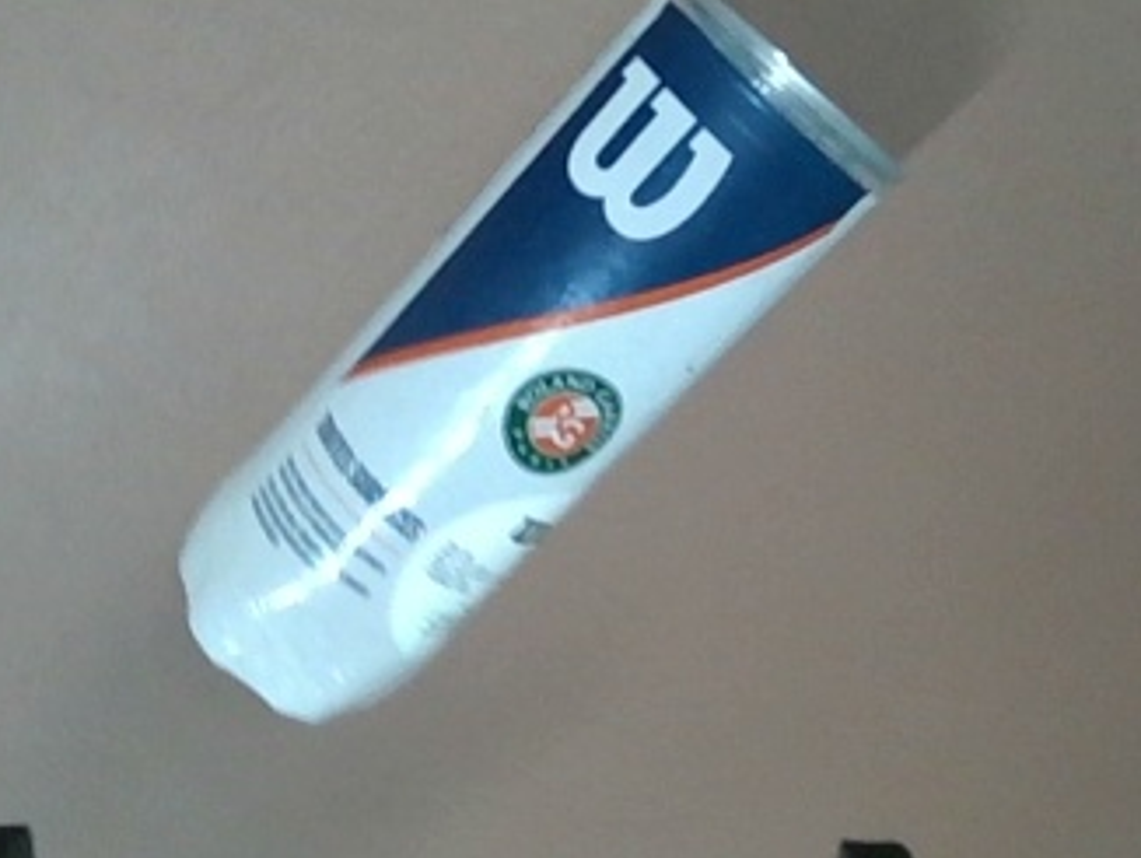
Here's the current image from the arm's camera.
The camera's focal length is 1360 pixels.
The estimate for the length of the can seen at [694, 176] is eight inches.
The camera is separated from the can seen at [694, 176] by twelve inches.
To fit around the can seen at [694, 176], the fingers should spread three inches.
